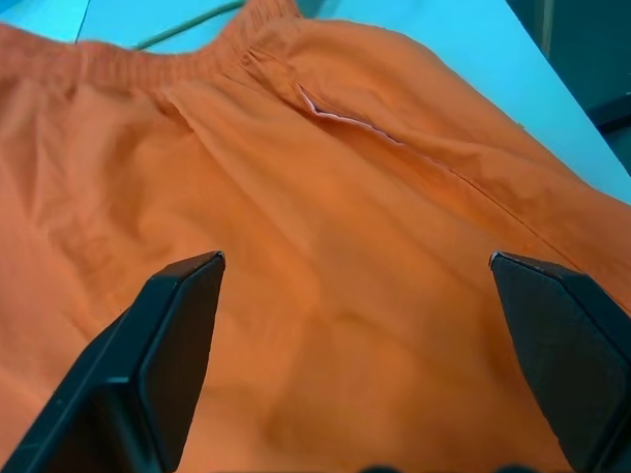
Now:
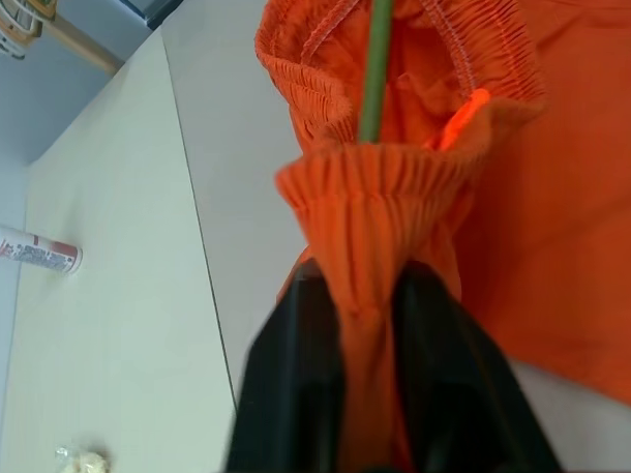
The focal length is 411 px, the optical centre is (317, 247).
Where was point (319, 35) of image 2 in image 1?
out of view
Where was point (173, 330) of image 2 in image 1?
out of view
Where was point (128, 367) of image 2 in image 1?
out of view
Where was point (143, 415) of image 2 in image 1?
out of view
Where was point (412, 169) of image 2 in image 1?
moved
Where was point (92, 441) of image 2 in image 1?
out of view
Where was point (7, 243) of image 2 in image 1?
out of view
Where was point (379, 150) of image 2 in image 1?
moved
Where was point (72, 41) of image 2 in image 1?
out of view
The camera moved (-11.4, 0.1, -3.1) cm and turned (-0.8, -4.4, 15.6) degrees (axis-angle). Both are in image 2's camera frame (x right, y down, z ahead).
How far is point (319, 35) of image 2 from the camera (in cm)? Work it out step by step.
Same point in image 1: out of view, so can't triangulate
Depth ≈ 14.9 cm
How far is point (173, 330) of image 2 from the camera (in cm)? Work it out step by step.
Same point in image 1: out of view, so can't triangulate
Depth ≈ 38.5 cm
